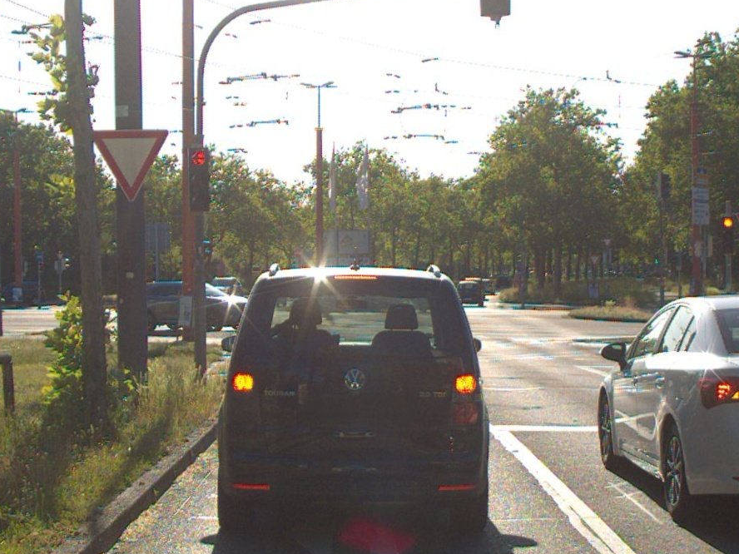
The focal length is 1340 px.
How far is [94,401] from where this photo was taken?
12.3m

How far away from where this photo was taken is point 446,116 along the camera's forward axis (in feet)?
120

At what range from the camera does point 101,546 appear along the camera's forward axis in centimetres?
740

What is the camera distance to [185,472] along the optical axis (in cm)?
1088

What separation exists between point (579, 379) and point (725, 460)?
15085 mm

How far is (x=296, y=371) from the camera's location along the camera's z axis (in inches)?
314

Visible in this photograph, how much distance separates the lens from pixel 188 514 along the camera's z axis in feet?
30.0

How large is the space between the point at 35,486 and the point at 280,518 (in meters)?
1.58

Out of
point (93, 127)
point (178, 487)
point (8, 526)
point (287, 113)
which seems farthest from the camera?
point (287, 113)

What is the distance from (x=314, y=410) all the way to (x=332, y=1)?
10.7 m

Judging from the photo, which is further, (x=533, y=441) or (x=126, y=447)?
(x=533, y=441)

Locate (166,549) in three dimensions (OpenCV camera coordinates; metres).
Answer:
(-1.17, 1.51, 7.78)

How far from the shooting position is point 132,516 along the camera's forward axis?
845 centimetres

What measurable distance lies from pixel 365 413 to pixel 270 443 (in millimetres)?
588

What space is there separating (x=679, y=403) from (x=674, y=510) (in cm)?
100

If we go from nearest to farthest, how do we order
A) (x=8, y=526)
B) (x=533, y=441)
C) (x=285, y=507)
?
(x=8, y=526) → (x=285, y=507) → (x=533, y=441)

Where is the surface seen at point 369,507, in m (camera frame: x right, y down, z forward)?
(0.00, 1.39, 8.52)

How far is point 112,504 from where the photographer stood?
8.65 metres

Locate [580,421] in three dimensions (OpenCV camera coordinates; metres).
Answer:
(2.45, 1.59, 15.54)

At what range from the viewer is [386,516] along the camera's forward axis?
8.63 m

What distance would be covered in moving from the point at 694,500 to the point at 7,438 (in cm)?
493

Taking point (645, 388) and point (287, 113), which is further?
point (287, 113)

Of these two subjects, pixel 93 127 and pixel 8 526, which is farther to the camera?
pixel 93 127
